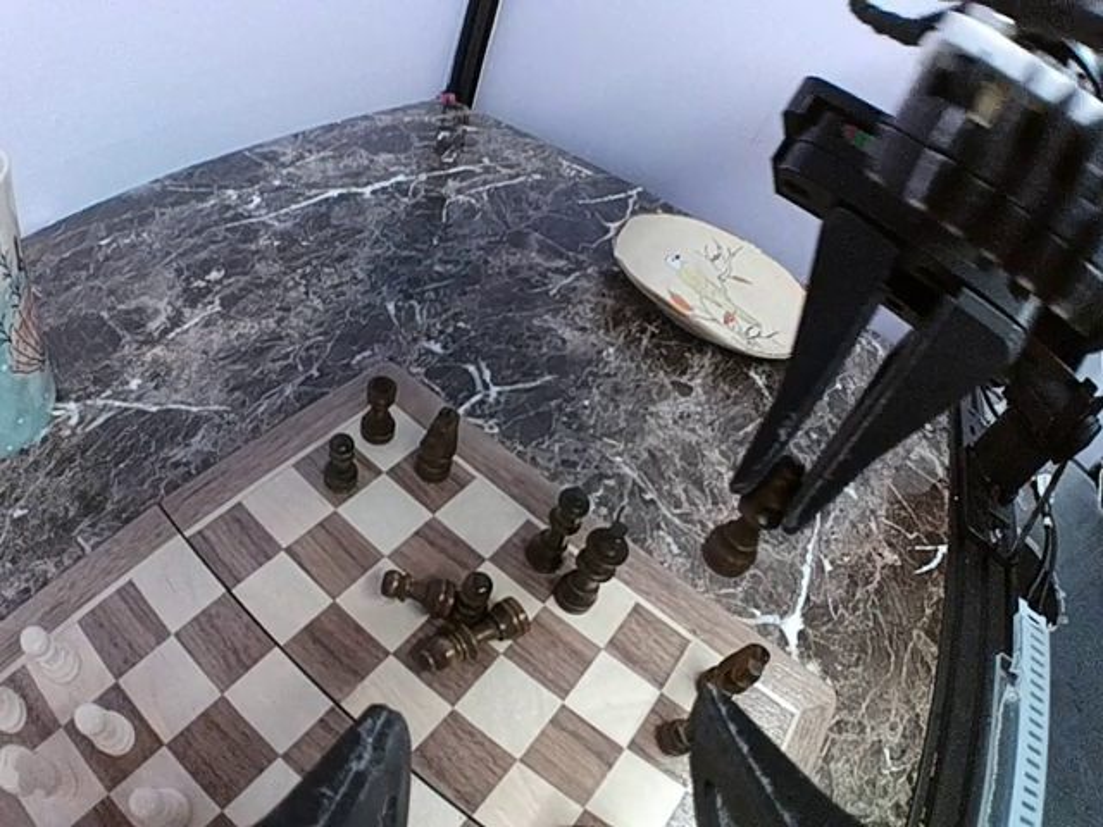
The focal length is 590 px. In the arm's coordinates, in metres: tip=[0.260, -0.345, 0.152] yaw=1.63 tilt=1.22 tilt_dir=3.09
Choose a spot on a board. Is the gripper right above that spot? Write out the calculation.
Board: at (231, 624)
Spot straight below the gripper: (458, 805)
Gap right in the image: about -0.091 m
Gap up in the image: about 0.054 m
Image right, in the arm's axes = (cos(yaw), sin(yaw)) = (cos(1.63), sin(1.63)) = (-0.059, 0.998)
Image up, in the arm's axes = (-sin(yaw), cos(yaw)) = (-0.998, -0.059)
Move = gap right * image right + gap up * image up = -0.091 * (-0.059, 0.998) + 0.054 * (-0.998, -0.059) = (-0.049, -0.094) m
Target = tip + move = (0.260, -0.345) + (-0.049, -0.094) = (0.211, -0.439) m
Length of the move = sqrt((-0.049)^2 + (-0.094)^2) = 0.106 m
Lined up (within 0.02 m)? 0.106 >= 0.02, so no
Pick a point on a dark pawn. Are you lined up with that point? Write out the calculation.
Dark pawn: at (545, 550)
Spot straight below the gripper: (458, 805)
Gap right in the image: about 0.028 m
Gap up in the image: about 0.105 m
Image right, in the arm's axes = (cos(yaw), sin(yaw)) = (cos(1.63), sin(1.63)) = (-0.059, 0.998)
Image up, in the arm's axes = (-sin(yaw), cos(yaw)) = (-0.998, -0.059)
Move = gap right * image right + gap up * image up = 0.028 * (-0.059, 0.998) + 0.105 * (-0.998, -0.059) = (-0.106, 0.022) m
Target = tip + move = (0.260, -0.345) + (-0.106, 0.022) = (0.154, -0.323) m
Length of the move = sqrt((-0.106)^2 + 0.022^2) = 0.108 m
Lined up (within 0.02 m)? 0.108 >= 0.02, so no
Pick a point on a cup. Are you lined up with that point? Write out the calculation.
Cup: at (28, 391)
Spot straight below the gripper: (458, 805)
Gap right in the image: about -0.237 m
Gap up in the image: about 0.138 m
Image right, in the arm's axes = (cos(yaw), sin(yaw)) = (cos(1.63), sin(1.63)) = (-0.059, 0.998)
Image up, in the arm's axes = (-sin(yaw), cos(yaw)) = (-0.998, -0.059)
Move = gap right * image right + gap up * image up = -0.237 * (-0.059, 0.998) + 0.138 * (-0.998, -0.059) = (-0.124, -0.245) m
Target = tip + move = (0.260, -0.345) + (-0.124, -0.245) = (0.136, -0.590) m
Length of the move = sqrt((-0.124)^2 + (-0.245)^2) = 0.275 m
Lined up (within 0.02 m)? 0.275 >= 0.02, so no
